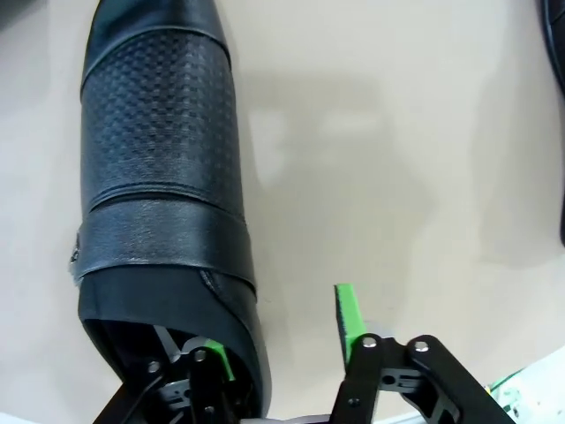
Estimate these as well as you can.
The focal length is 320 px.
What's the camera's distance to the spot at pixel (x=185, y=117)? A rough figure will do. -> Around 0.11 m
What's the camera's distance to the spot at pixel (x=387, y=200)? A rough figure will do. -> Around 0.19 m
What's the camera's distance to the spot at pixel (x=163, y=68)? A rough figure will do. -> Around 0.11 m
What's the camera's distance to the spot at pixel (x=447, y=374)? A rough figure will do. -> Around 0.08 m
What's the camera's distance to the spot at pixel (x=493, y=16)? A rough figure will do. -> Around 0.15 m
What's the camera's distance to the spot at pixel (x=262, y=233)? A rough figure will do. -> Around 0.19 m
